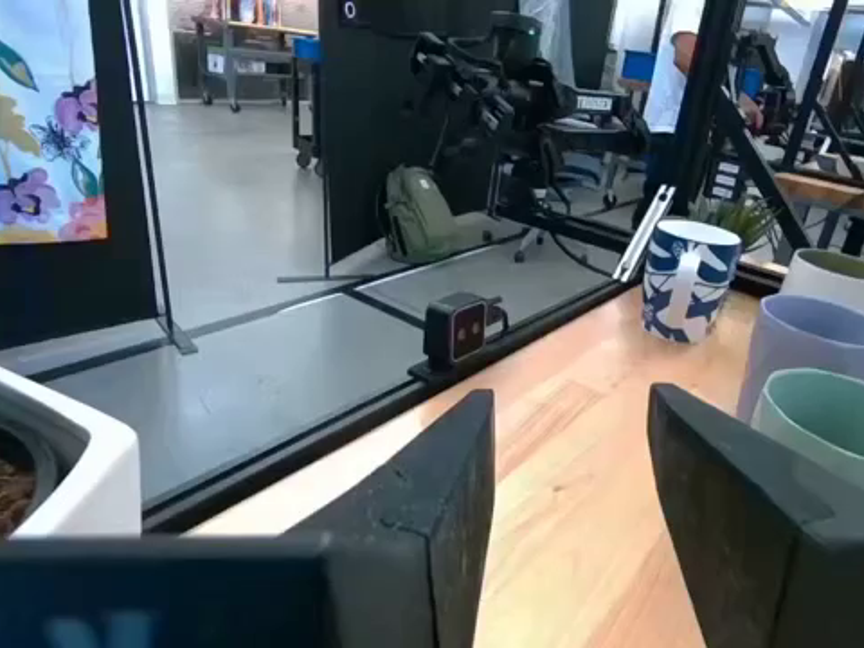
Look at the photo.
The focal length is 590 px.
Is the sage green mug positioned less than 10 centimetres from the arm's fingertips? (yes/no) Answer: No.
